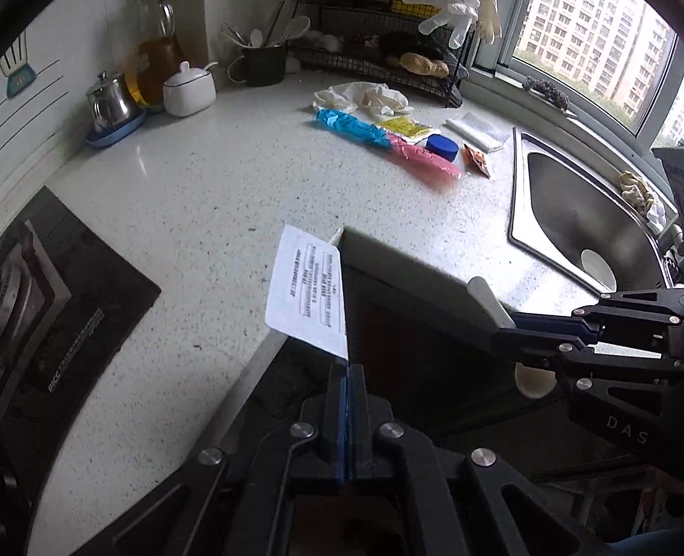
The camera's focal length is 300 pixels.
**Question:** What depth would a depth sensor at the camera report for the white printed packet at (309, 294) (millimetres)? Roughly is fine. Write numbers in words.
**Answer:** One hundred seventeen millimetres.

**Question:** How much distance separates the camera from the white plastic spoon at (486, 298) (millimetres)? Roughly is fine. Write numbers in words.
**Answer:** One hundred forty-two millimetres.

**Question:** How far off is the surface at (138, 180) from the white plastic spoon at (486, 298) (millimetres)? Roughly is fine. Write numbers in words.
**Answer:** Three hundred seventy-eight millimetres.

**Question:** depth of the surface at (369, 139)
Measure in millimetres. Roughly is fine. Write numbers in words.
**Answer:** Three hundred thirty-three millimetres.

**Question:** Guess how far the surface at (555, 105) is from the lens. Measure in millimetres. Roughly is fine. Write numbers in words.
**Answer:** Four hundred thirty-five millimetres.

